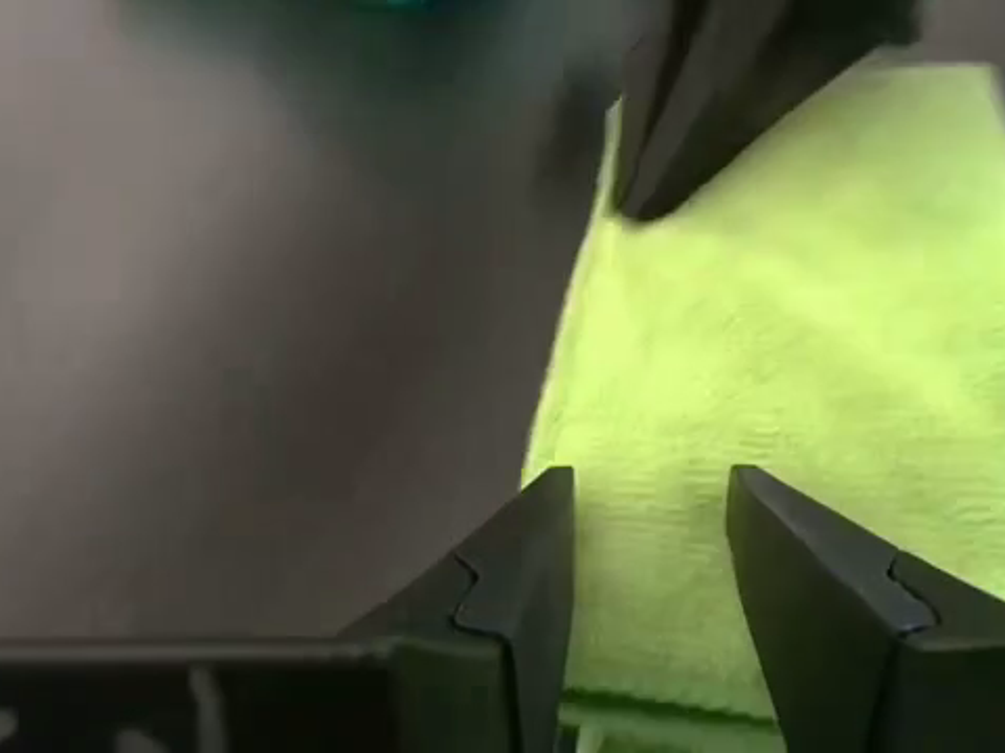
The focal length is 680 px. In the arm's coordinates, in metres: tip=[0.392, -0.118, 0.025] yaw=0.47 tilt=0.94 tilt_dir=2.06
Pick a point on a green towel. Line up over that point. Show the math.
Green towel: at (832, 331)
Spot straight below the gripper: (653, 537)
Error right in the image ≈ 0.041 m
Error up in the image ≈ 0.044 m
Image right, in the arm's axes = (cos(yaw), sin(yaw)) = (cos(0.47), sin(0.47)) = (0.892, 0.453)
Image up, in the arm's axes = (-sin(yaw), cos(yaw)) = (-0.453, 0.892)
Move = error right × image right + error up × image up = 0.041 × (0.892, 0.453) + 0.044 × (-0.453, 0.892) = (0.017, 0.058) m
Target = tip + move = (0.392, -0.118) + (0.017, 0.058) = (0.409, -0.060) m
Length of the move = √(0.017² + 0.058²) = 0.060 m
Lined up before the move (within 0.02 m)? 0.060 ≥ 0.02, so no
